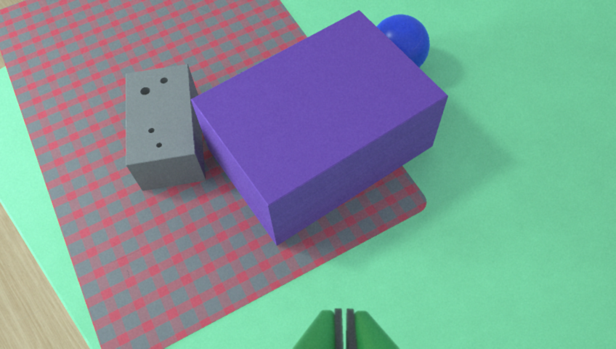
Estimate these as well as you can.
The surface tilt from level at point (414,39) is 38 deg.
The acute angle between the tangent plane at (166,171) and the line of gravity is 0 deg.
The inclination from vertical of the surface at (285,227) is 0 deg.
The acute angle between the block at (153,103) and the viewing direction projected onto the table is 7 deg.
